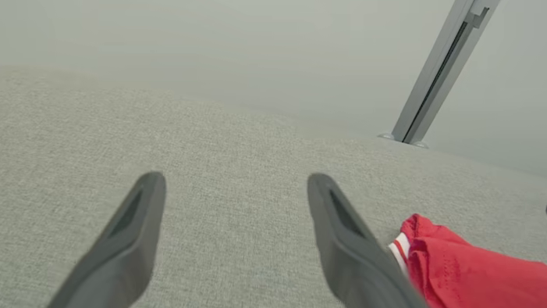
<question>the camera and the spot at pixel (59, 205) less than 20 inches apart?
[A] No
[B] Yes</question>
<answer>[B] Yes</answer>
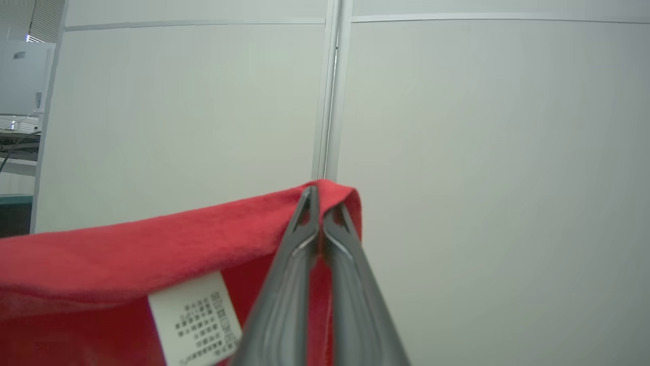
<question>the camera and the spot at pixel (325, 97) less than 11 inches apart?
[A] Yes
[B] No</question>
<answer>[B] No</answer>
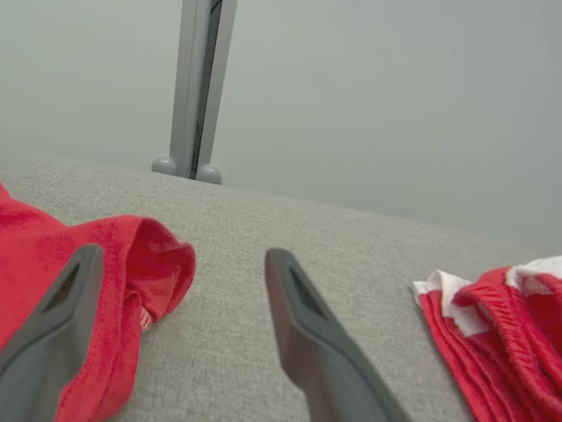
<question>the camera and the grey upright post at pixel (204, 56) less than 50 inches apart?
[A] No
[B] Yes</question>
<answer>[B] Yes</answer>
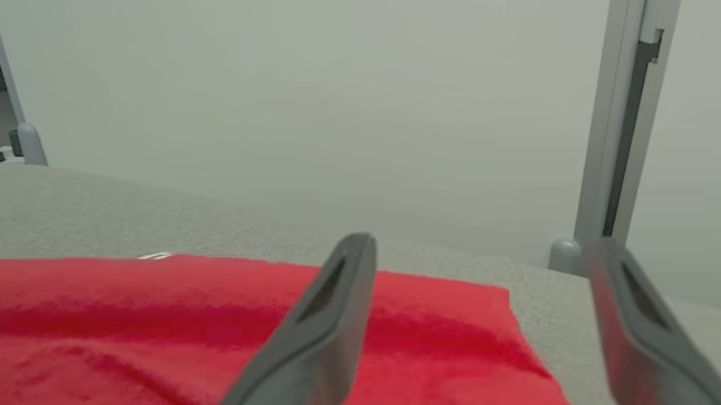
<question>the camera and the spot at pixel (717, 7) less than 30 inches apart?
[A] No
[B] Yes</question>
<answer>[B] Yes</answer>
